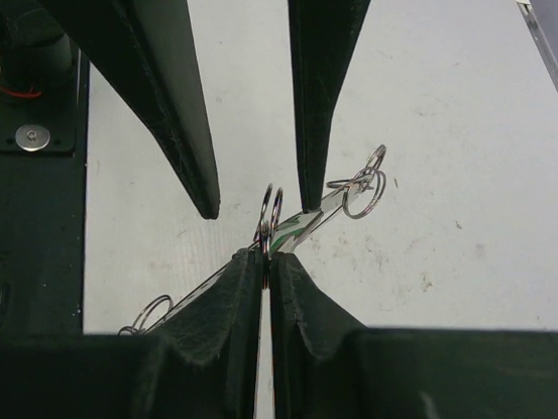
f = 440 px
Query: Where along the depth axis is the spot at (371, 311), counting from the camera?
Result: 45.3 cm
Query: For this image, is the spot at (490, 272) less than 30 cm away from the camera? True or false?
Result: False
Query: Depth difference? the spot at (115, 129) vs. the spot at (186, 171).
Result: 32.0 cm
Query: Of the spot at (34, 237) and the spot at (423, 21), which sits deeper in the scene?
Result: The spot at (423, 21)
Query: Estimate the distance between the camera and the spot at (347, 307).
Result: 44.7 cm
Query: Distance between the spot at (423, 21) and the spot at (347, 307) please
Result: 48.1 cm
